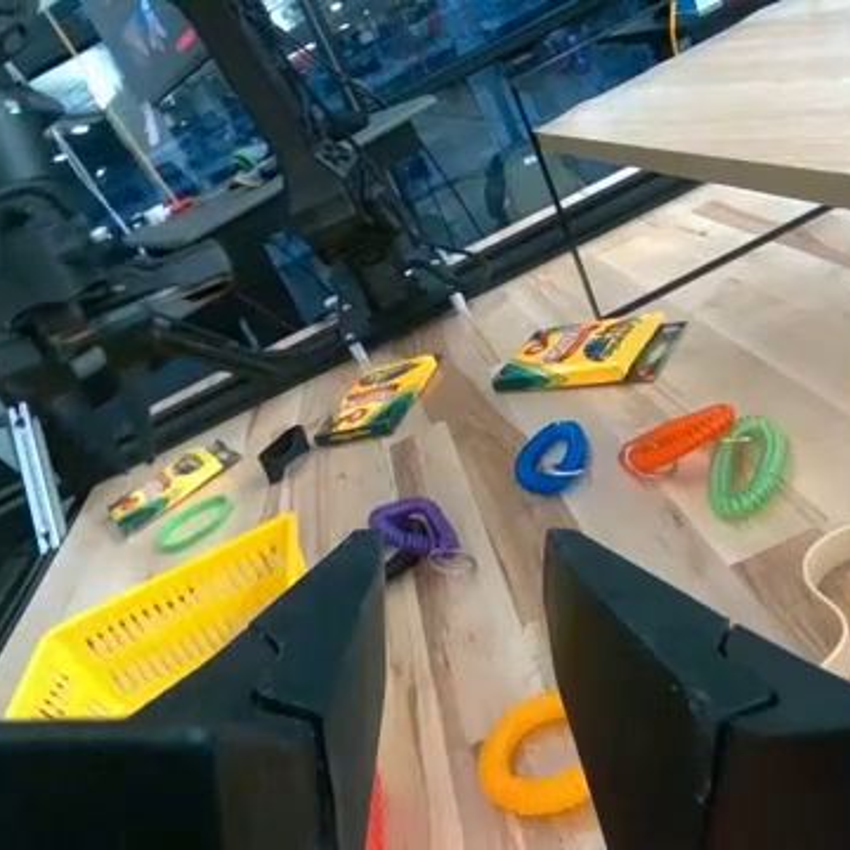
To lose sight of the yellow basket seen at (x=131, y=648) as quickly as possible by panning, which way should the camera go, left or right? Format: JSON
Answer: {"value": "right"}
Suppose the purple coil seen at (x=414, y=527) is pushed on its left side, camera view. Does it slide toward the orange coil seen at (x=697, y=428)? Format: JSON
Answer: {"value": "yes"}
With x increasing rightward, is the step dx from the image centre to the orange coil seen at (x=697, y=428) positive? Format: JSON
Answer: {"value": "yes"}
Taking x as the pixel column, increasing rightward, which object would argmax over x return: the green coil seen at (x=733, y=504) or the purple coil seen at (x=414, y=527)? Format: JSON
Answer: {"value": "the green coil"}
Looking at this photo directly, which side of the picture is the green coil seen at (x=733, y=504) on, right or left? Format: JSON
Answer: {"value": "right"}
